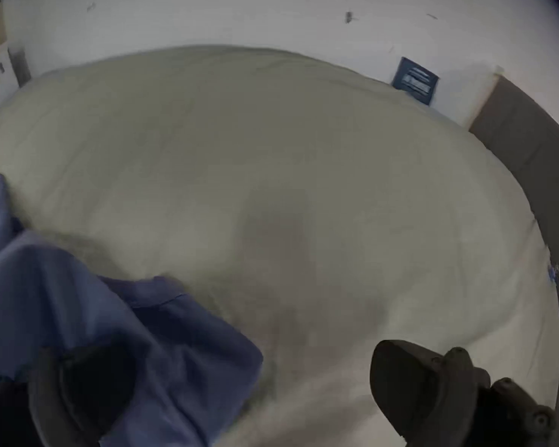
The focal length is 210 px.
Query: Which is further into the scene, the point at (x=390, y=119) or the point at (x=277, y=278)?
Result: The point at (x=390, y=119) is deeper.
Query: Give me the difference in range between the point at (x=393, y=276) and the point at (x=217, y=255), the first being farther. A rough figure will do.
Result: The gap is 2 cm.
Query: What is the Euclidean distance between the point at (x=164, y=318) and the point at (x=277, y=278)? A rough figure will do.
Result: I get 6 cm.
Query: Please report the distance between the lens and the point at (x=187, y=183). A rough figure will do.
Result: Estimated at 14 cm.
Query: What depth would a depth sensor at the camera report for the point at (x=164, y=318)? A rough figure will do.
Result: Approximately 8 cm.
Query: In this image, is the point at (x=302, y=392) over 3.6 cm away from the camera? (yes/no)
Result: Yes
